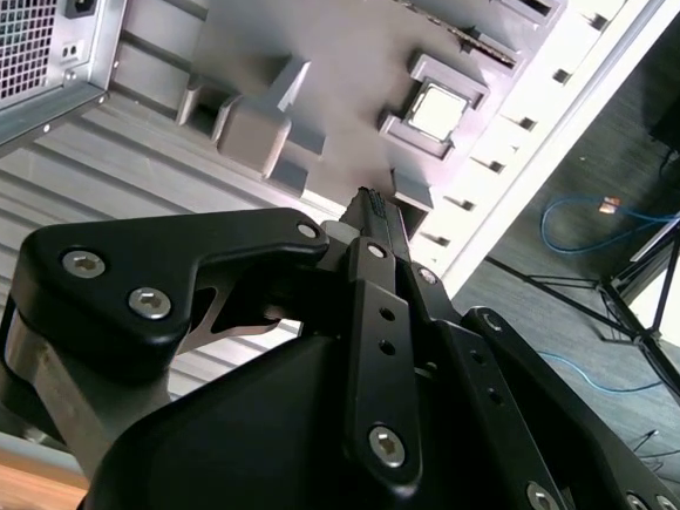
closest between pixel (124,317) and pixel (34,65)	pixel (124,317)
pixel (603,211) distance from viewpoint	133 centimeters
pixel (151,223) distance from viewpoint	9 centimeters
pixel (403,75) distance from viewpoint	33 centimeters
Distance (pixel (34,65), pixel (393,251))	26 centimeters
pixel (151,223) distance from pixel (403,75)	28 centimeters
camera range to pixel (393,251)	13 centimeters
